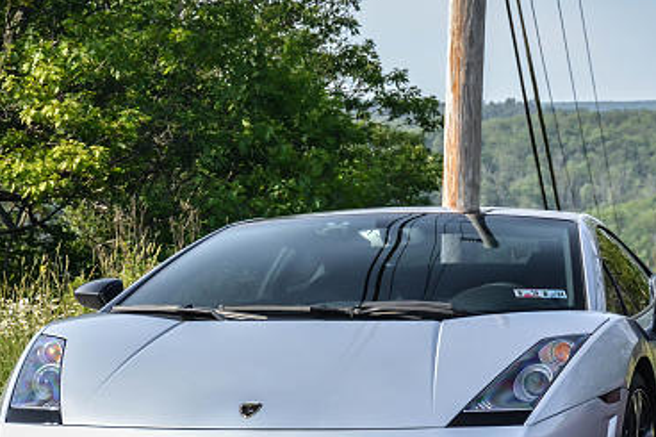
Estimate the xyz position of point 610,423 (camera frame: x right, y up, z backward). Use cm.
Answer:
(89, -65, -513)

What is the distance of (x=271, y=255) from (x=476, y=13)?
7731 mm

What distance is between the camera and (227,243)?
6.69 meters

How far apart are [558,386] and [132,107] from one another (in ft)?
84.3

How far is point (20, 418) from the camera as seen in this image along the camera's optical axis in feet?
17.3

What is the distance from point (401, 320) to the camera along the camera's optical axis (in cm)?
550

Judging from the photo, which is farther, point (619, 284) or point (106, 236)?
point (106, 236)

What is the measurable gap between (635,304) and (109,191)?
78.3ft

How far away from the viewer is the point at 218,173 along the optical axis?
102 ft

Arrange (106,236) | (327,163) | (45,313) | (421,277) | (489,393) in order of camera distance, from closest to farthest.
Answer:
(489,393)
(421,277)
(45,313)
(106,236)
(327,163)

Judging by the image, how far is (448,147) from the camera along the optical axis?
44.8ft

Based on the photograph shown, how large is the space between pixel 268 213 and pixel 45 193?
4.08m

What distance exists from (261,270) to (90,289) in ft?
2.28

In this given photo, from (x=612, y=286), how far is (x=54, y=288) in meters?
11.0

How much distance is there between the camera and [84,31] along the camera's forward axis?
30405mm

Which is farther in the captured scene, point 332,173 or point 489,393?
point 332,173

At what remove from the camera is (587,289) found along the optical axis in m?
5.89

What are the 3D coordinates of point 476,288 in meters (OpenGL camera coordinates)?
(0.53, -0.25, -5.84)

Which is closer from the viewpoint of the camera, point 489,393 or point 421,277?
point 489,393

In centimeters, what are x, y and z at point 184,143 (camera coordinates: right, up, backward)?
(-274, 143, -3114)

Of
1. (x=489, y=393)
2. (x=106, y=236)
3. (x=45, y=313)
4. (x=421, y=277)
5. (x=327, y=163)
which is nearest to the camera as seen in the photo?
(x=489, y=393)

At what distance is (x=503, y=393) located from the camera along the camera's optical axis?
4.98 m

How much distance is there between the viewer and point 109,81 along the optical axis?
3039 centimetres
